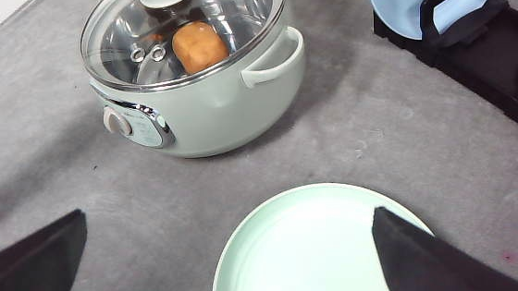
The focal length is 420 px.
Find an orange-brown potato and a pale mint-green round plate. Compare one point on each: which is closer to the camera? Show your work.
Orange-brown potato: at (198, 46), depth: about 48.1 cm
Pale mint-green round plate: at (299, 280), depth: about 37.7 cm
Compare the depths: 37.7 < 48.1
Closer to the camera: pale mint-green round plate
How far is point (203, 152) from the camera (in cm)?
46.6
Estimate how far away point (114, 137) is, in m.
0.566
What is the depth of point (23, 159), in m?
0.589
